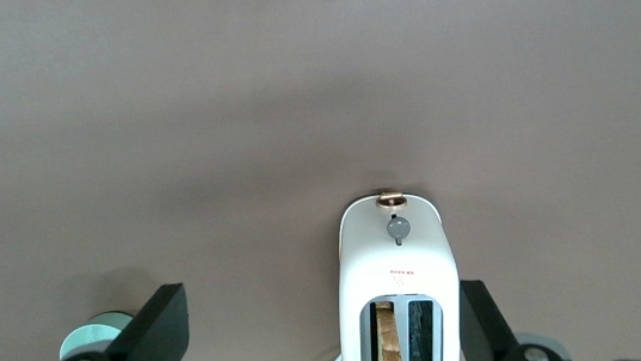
[INFO] tool-frame planar gripper move to the toaster at column 396, row 305 (cm; use signs: + is right and up): +6.4, -19.4
[INFO] forward gap from the jaw tips along the tool axis to the toaster at column 396, row 305 (cm): 34.8
